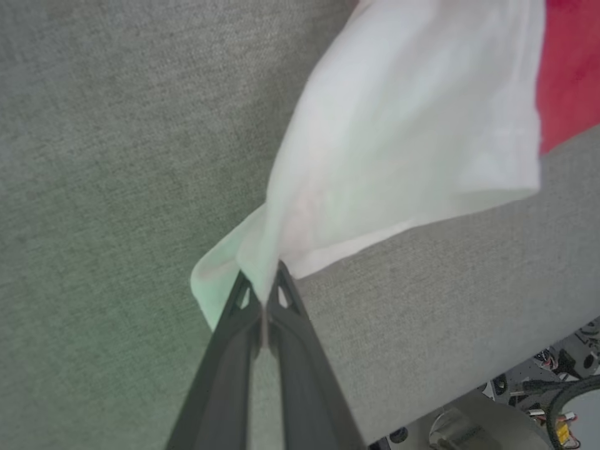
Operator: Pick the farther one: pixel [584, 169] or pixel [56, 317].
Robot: Pixel [584, 169].
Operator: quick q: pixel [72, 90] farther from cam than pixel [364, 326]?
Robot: No.
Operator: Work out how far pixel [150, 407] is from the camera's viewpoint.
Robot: Roughly 12.4 cm.
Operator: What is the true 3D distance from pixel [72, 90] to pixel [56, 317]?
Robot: Roughly 8.3 cm.
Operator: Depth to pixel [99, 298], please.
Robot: Roughly 10.8 cm.
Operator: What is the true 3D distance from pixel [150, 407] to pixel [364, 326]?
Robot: Roughly 10.2 cm.
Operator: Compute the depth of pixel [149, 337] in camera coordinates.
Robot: Roughly 11.7 cm.
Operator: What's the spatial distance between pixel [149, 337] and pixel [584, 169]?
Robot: Roughly 22.8 cm.
